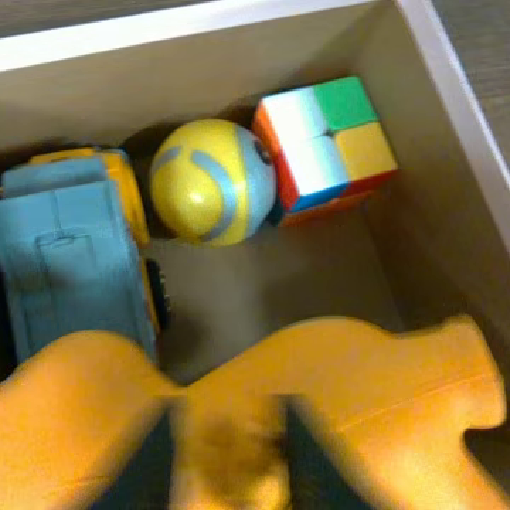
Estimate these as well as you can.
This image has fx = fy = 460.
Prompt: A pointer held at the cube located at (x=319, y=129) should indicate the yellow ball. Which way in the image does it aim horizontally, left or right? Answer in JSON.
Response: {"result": "left"}

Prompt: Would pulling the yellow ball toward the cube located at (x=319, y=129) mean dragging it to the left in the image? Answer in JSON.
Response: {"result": "no"}

